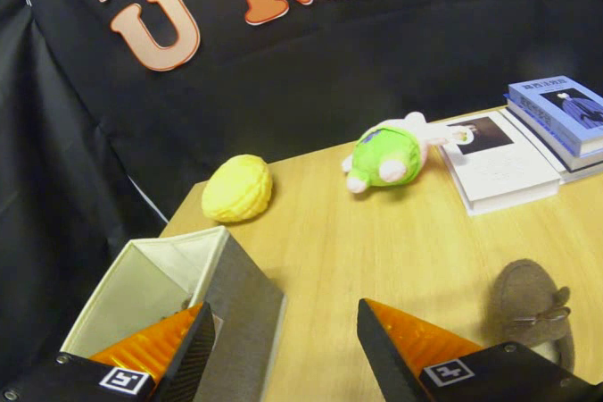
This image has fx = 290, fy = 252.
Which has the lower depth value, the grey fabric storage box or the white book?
grey fabric storage box
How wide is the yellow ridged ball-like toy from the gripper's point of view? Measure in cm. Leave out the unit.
14.8
